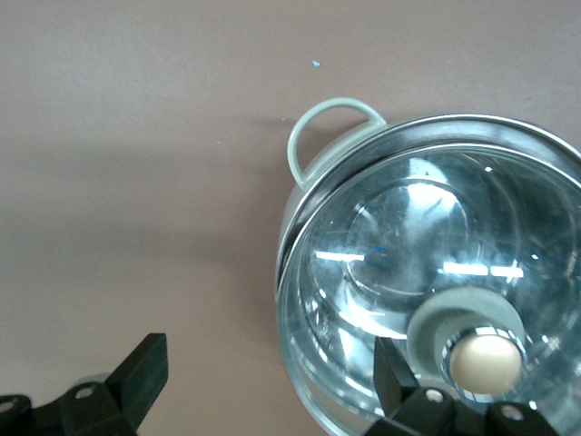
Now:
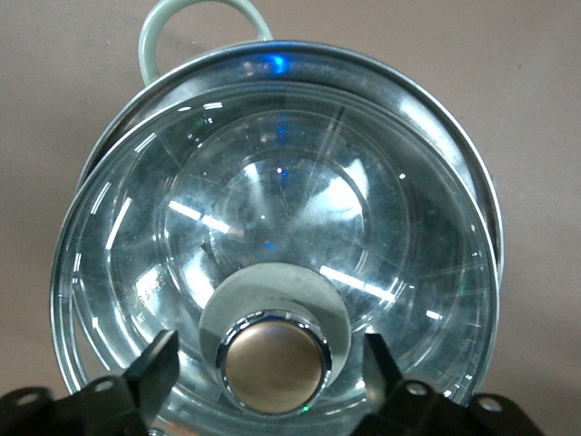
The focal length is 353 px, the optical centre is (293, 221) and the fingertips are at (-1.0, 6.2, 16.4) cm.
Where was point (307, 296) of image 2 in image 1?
[481, 306]
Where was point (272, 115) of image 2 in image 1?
[371, 171]
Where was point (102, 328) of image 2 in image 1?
[317, 369]
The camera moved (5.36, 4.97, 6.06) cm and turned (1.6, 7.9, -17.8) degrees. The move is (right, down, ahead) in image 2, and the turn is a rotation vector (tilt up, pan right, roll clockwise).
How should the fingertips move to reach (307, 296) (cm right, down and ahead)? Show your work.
Same point in image 1: (481, 306)
Lens distortion: small
Corrected for the turn = (481, 306) rotated by (-1.6, -7.9, 17.8) degrees = (391, 355)
Shift in x = 391 - 307 = 84 px
Pixels from centre = 391 - 293 = 98 px
Depth = (focal length · move right - pixels from centre · move ahead) / shift = (353 · 5.36 - 98 · 6.06) / 84 = (1892.08 - 593.88) / 84 = 1298.2 / 84 = 15.5 cm
Right of the camera = (x - centre x) · depth / focal length = (307 - 293) · 15.5 / 353 = 0.6 cm
Down from the camera = (y - centre y) · depth / focal length = (296 - 221) · 15.5 / 353 = 3.3 cm
Offset = (right, down, depth) - fingertips = (0.6, 3.3, 15.5) - (-1.0, 6.2, 16.4) = (1.6, -2.9, -0.9) cm
Would closing now pinch that exact spot? no
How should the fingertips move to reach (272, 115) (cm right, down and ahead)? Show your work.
Same point in image 1: (371, 171)
Lens distortion: small
Corrected for the turn = (371, 171) rotated by (-1.6, -7.9, 17.8) degrees = (331, 200)
Shift in y = 200 - 115 = 85 px
Pixels from centre = 200 - 221 = -21 px
Depth = (focal length · move down - pixels from centre · move ahead) / shift = (353 · 4.97 - (-21) · 6.06) / 85 = (1754.41 - (-127.26)) / 85 = 1881.67 / 85 = 22.1 cm
Right of the camera = (x - centre x) · depth / focal length = (272 - 293) · 22.1 / 353 = -1.3 cm
Down from the camera = (y - centre y) · depth / focal length = (115 - 221) · 22.1 / 353 = -6.6 cm
Offset = (right, down, depth) - fingertips = (-1.3, -6.6, 22.1) - (-1.0, 6.2, 16.4) = (-0.3, -12.8, 5.7) cm
Would closing now pinch that exact spot? no
